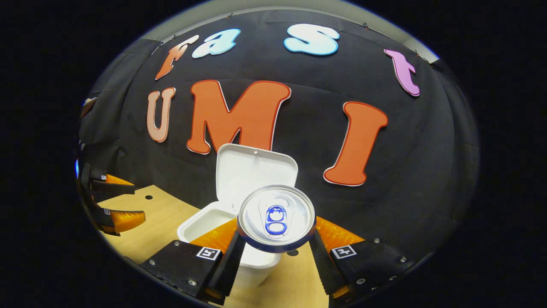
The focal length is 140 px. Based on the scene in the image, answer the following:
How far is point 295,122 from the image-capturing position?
0.362 meters

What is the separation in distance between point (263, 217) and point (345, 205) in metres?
0.461

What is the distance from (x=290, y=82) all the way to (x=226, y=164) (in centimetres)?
30.0

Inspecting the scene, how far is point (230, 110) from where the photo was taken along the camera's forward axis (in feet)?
1.227

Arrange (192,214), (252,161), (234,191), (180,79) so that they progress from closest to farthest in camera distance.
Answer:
(252,161) < (234,191) < (180,79) < (192,214)

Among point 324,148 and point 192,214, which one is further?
point 192,214

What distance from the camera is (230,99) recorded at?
36.1 cm

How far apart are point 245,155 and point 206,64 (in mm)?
419

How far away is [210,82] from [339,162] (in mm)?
503

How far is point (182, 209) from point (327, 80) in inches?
34.84

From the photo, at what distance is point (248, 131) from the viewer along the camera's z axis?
0.388 metres

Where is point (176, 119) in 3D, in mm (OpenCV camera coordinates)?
(-383, -169, 416)

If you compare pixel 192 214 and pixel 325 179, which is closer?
pixel 325 179

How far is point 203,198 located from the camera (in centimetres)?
55.5

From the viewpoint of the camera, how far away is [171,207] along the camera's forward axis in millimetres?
531

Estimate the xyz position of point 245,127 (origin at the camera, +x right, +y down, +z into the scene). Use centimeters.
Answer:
(-8.6, -10.0, 38.5)

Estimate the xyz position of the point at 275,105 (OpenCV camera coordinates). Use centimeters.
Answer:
(0.2, -16.1, 35.0)

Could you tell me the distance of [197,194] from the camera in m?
0.555

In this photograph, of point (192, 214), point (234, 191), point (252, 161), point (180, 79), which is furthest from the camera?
point (192, 214)

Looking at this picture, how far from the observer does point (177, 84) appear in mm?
368

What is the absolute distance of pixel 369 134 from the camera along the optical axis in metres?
0.331

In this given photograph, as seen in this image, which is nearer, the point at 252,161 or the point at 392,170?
the point at 252,161

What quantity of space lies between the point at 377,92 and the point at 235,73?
0.446 metres
